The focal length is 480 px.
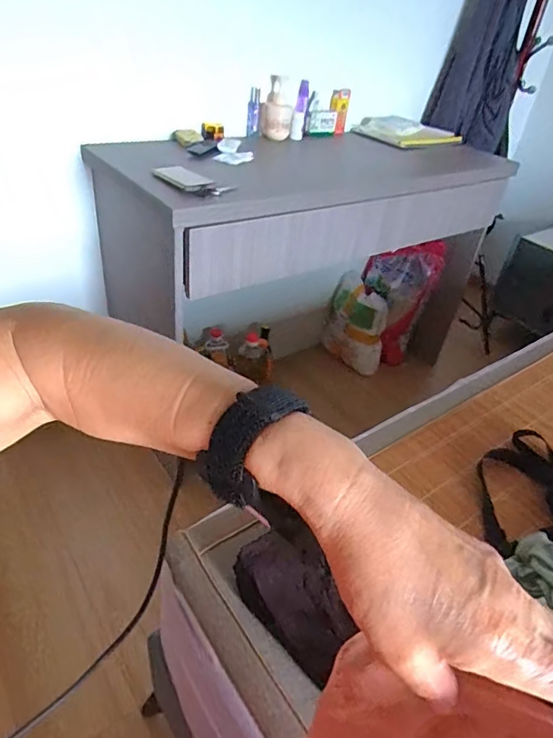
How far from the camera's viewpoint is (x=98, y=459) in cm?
110.0

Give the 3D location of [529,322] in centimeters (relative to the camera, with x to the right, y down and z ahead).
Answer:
(113.9, -20.8, 217.1)

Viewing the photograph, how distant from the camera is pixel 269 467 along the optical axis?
211 millimetres

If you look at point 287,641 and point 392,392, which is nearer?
point 287,641

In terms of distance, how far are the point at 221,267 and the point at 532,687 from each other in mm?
928

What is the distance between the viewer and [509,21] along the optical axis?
1.599 meters

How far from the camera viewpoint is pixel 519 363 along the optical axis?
40.37 inches

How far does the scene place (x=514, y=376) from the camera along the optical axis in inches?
38.59

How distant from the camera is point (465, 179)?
1.359 meters

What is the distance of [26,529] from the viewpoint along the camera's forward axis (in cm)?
106.3

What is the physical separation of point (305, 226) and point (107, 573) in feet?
2.932

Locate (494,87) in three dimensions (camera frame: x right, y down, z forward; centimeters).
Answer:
(75.2, -97.0, 166.4)

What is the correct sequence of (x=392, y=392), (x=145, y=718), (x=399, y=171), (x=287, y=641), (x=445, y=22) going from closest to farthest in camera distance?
1. (x=287, y=641)
2. (x=145, y=718)
3. (x=399, y=171)
4. (x=445, y=22)
5. (x=392, y=392)

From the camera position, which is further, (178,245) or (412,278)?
(412,278)

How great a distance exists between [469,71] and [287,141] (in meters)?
0.797

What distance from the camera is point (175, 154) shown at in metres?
1.158

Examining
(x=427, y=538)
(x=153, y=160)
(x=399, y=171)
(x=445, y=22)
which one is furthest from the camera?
(x=445, y=22)

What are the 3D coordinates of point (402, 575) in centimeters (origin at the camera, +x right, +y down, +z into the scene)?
(4.9, 8.0, 18.9)

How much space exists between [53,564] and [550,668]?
1.112 meters

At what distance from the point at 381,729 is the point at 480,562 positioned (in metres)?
0.112

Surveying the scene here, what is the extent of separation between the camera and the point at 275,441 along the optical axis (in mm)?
214

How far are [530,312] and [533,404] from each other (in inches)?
56.89

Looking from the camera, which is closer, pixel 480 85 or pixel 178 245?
pixel 178 245
